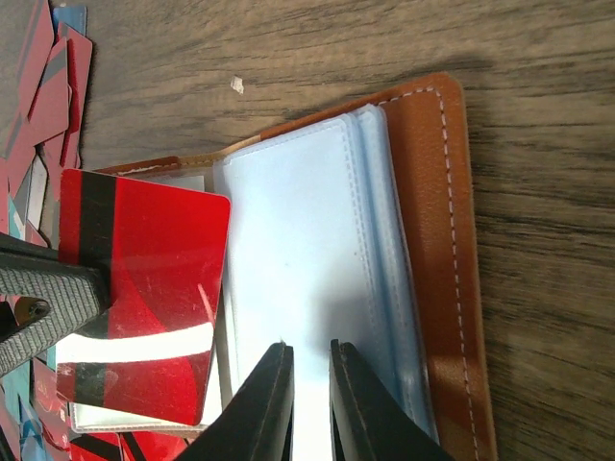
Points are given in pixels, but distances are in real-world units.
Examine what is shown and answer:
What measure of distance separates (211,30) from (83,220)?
0.080m

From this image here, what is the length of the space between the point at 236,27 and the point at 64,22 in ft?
0.548

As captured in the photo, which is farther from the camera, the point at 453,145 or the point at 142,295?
the point at 142,295

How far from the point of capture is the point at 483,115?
78mm

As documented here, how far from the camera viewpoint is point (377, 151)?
0.263 feet

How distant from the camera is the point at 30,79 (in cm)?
26.9

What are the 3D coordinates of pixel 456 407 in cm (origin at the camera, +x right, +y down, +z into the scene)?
(3.2, 3.8, 8.0)

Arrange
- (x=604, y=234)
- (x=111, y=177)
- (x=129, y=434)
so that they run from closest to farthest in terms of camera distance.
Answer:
(x=604, y=234) → (x=111, y=177) → (x=129, y=434)

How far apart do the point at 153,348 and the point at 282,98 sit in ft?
0.306

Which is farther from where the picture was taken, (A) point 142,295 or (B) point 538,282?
(A) point 142,295

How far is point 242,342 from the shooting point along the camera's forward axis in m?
0.122

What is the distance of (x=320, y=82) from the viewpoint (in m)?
0.105

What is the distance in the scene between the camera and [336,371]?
0.078m

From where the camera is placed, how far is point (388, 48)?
3.59 inches

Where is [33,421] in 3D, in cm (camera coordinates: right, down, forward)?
(-24.4, 17.1, 33.3)

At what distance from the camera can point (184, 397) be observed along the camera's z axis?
129 millimetres

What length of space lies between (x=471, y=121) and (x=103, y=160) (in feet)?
0.627

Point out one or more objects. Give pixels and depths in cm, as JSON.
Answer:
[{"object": "open brown leather-like card holder", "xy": [423, 192], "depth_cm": 7.9}]
